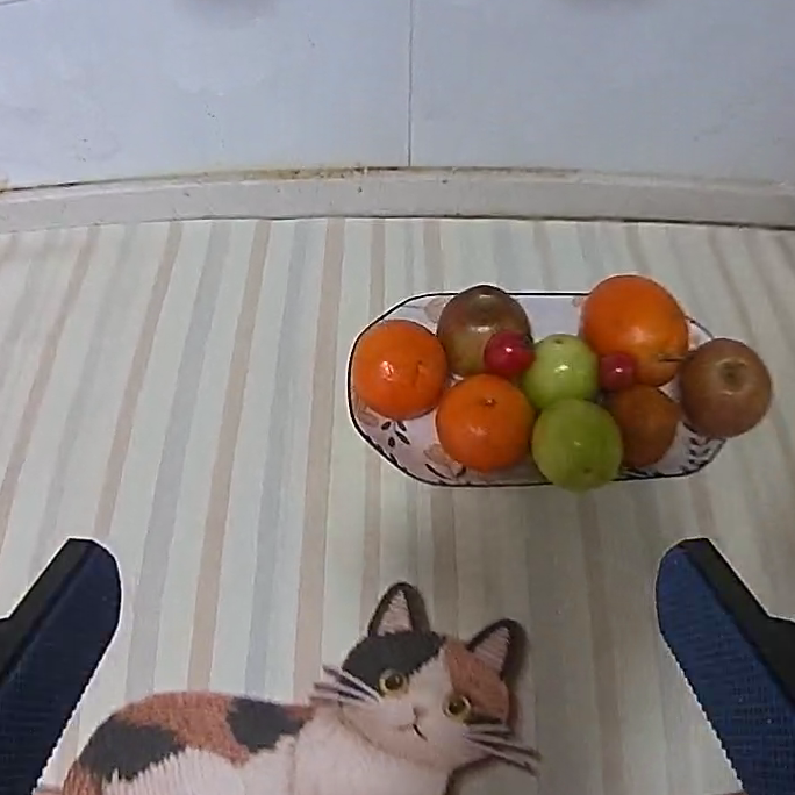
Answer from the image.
Width-wise, the large orange at 401,367 comes in at 6.2 cm.
